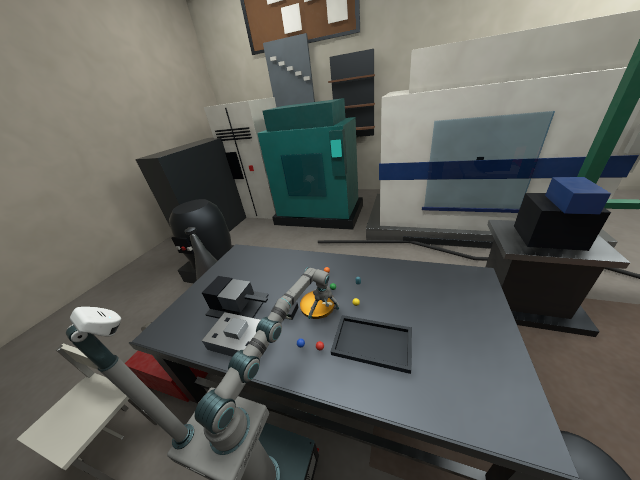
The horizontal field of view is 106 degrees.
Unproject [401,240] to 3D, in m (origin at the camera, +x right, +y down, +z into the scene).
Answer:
(1.229, 0.008, 3.612)

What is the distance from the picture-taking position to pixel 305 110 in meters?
3.445

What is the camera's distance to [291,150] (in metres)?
3.784

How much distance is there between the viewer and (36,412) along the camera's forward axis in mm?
2126

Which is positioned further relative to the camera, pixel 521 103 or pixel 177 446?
pixel 521 103

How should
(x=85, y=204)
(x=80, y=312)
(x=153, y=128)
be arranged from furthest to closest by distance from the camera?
(x=153, y=128) > (x=85, y=204) > (x=80, y=312)

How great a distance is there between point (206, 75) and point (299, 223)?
4.086 metres

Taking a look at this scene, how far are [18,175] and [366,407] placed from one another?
4.477 m

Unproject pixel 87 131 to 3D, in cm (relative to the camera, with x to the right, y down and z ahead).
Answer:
(-334.2, -156.0, 344.5)

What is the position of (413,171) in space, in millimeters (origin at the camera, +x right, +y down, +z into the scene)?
(1225, -897, 3139)

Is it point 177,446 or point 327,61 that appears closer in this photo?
point 177,446

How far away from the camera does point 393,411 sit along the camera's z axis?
1.079 metres

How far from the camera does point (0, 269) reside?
278.5cm

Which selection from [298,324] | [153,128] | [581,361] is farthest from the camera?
[153,128]

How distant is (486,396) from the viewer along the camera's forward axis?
1.085 meters

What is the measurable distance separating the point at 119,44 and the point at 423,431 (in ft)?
19.418

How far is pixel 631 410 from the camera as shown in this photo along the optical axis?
1.641m

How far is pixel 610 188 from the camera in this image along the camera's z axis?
2.611 metres

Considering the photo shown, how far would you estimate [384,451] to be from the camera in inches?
63.59

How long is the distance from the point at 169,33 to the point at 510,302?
6.787 metres

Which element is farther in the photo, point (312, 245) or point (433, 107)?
point (312, 245)

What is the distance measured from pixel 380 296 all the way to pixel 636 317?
8.395ft

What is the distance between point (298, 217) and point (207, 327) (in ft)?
9.819
